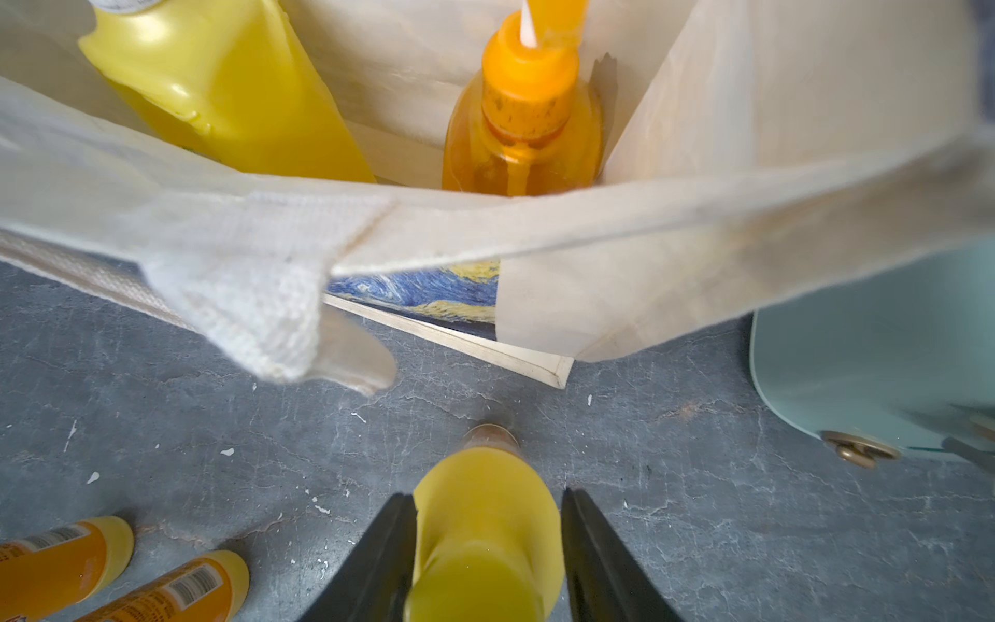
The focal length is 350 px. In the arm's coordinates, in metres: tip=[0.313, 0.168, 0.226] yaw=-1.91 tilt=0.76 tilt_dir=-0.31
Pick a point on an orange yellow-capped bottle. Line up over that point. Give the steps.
Orange yellow-capped bottle: pixel (95, 551)
Going straight down, the gripper lands at: (494, 451)
Error right in the picture: about -0.298 m
Error up in the picture: about -0.069 m
Picture right, in the arm's axes = (cos(yaw), sin(yaw)) = (cos(-1.91), sin(-1.91)) = (-0.333, -0.943)
Picture up, in the arm's axes = (-sin(yaw), cos(yaw)) = (0.943, -0.333)
Move = error right * picture right + error up * picture up = -0.298 * (-0.333, -0.943) + (-0.069) * (0.943, -0.333) = (0.034, 0.304) m
Target = tip + move = (0.313, 0.168) + (0.034, 0.304) = (0.347, 0.472) m
Distance to move = sqrt(0.034^2 + 0.304^2) = 0.306 m
Lined up already (within 0.02 m)? 0.306 >= 0.02, so no
